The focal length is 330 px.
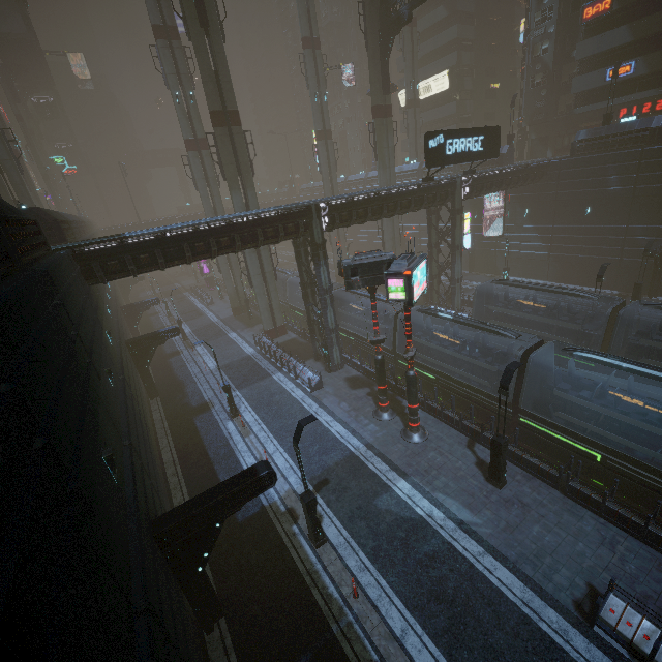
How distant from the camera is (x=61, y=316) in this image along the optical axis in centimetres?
857

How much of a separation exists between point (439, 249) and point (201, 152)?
26117 mm

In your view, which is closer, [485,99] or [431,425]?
[431,425]

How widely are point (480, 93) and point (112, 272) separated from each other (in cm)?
6003

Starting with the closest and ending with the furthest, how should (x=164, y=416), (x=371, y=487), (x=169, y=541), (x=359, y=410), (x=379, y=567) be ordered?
1. (x=169, y=541)
2. (x=379, y=567)
3. (x=371, y=487)
4. (x=359, y=410)
5. (x=164, y=416)

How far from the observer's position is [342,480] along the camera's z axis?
15.8 m

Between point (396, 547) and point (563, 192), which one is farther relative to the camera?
point (563, 192)

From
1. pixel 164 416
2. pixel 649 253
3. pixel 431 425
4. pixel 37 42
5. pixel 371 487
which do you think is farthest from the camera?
pixel 37 42

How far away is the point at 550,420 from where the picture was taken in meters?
14.5

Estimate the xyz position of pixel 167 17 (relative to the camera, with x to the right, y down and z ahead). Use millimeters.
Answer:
(-14782, -28305, 29844)

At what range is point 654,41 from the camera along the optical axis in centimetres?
3059

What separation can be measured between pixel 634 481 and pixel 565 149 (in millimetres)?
44261

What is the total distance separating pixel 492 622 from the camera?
33.1 ft

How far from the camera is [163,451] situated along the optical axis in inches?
772

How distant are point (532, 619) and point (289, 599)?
7.71 meters

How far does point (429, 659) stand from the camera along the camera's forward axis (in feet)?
31.3

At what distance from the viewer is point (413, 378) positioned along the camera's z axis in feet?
53.1

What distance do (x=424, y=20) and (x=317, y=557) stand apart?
67581 millimetres

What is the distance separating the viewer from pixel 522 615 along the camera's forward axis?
10.1 metres

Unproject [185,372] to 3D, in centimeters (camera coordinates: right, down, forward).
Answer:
(-1259, 363, 2867)

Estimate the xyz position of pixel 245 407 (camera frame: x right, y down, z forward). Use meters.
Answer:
(-5.82, 5.19, 22.58)

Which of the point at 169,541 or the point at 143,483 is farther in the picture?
the point at 143,483

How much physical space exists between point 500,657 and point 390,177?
35781 mm
